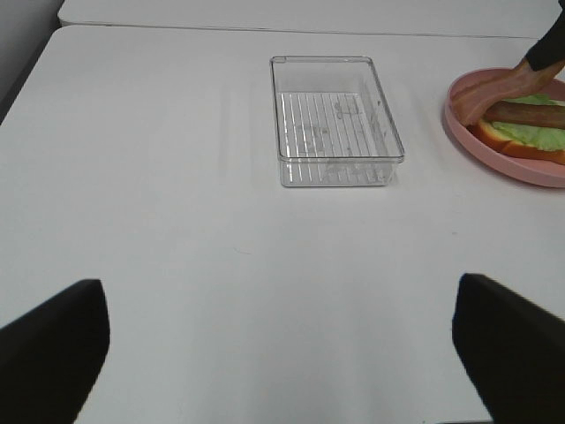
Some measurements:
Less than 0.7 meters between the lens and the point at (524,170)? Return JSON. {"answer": true}
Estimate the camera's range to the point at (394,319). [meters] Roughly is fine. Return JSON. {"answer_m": 0.38}
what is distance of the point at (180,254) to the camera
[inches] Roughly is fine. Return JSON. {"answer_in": 16}
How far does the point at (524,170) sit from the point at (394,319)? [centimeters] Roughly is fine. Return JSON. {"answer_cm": 23}
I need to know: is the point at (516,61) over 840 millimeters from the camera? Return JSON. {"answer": false}
